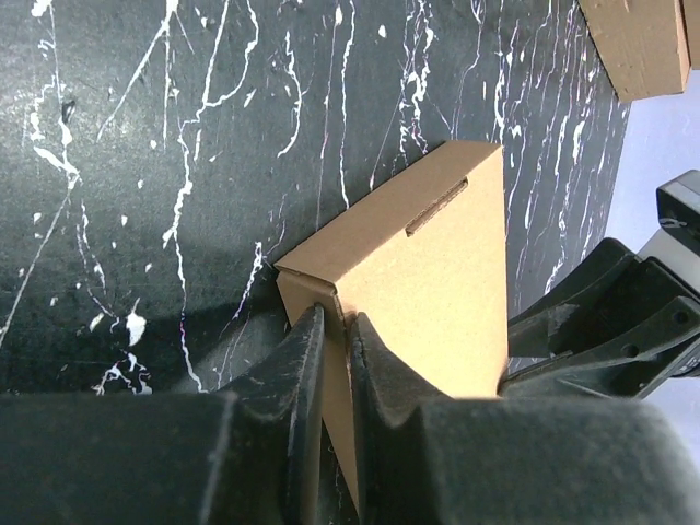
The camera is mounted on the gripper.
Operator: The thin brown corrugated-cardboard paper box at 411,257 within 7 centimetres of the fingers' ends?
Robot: Yes.
